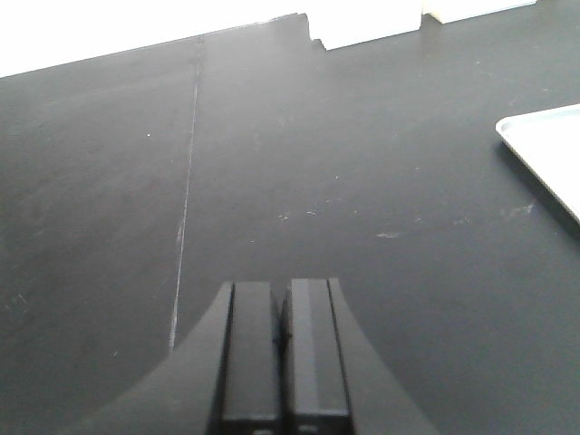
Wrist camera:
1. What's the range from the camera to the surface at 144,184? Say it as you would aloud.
Four hundred twenty-one millimetres
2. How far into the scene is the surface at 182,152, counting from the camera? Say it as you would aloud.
Four hundred fifty-seven millimetres
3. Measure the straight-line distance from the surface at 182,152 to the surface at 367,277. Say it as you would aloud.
Two hundred fifty-three millimetres
